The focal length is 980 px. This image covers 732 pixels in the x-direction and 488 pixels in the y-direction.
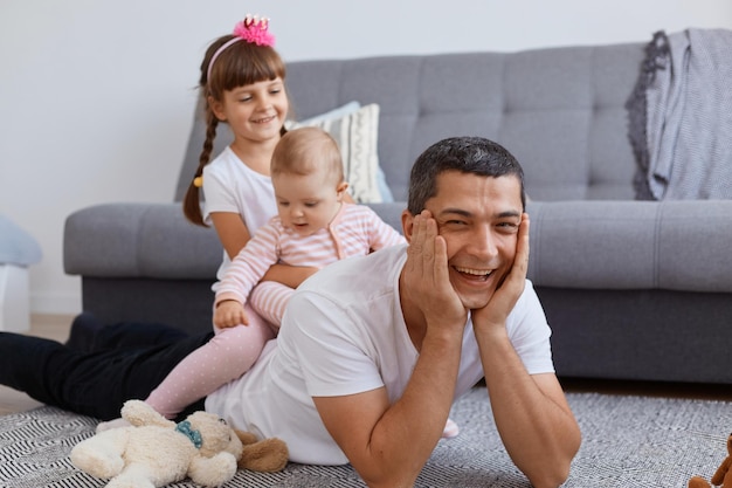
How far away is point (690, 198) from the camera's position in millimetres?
2930

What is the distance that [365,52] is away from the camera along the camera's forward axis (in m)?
3.93

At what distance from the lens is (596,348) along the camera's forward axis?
2488 millimetres

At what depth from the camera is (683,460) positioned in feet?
5.87

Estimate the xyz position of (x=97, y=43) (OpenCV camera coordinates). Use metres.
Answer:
(-1.20, -0.89, 4.36)

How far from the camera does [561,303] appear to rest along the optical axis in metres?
2.51

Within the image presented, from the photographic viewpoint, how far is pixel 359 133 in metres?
3.25

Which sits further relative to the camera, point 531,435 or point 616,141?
point 616,141

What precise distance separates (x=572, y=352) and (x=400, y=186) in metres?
1.01

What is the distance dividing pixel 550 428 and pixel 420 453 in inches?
8.2

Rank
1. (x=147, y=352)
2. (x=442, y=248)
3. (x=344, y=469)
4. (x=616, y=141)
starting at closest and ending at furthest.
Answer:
(x=442, y=248) → (x=344, y=469) → (x=147, y=352) → (x=616, y=141)

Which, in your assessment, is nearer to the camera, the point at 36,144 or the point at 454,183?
the point at 454,183

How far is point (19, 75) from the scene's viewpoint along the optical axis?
14.8 feet

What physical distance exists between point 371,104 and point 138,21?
141 centimetres

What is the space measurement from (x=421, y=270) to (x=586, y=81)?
2.05 metres

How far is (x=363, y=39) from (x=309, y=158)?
2.10 metres

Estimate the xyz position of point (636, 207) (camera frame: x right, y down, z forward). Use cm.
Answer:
(68, -9, 245)

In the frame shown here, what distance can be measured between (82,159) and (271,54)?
2468 mm

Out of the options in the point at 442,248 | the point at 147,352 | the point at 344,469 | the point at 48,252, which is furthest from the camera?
the point at 48,252

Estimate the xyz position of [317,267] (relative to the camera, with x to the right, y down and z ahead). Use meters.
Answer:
(-0.10, 0.05, 2.02)

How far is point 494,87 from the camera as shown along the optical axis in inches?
132

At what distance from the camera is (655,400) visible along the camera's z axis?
2379 mm

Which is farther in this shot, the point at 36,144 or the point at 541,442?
the point at 36,144
